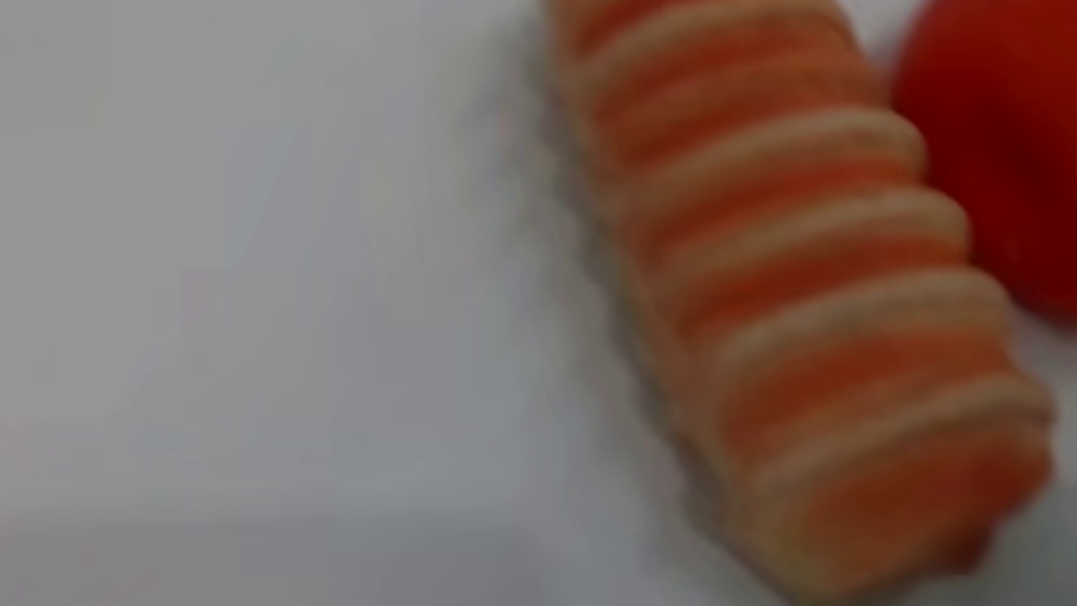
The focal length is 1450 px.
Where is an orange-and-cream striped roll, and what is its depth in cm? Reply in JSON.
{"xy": [822, 328], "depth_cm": 23.6}
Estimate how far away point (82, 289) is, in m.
0.265
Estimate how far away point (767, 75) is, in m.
0.262
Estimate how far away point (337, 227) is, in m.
0.280
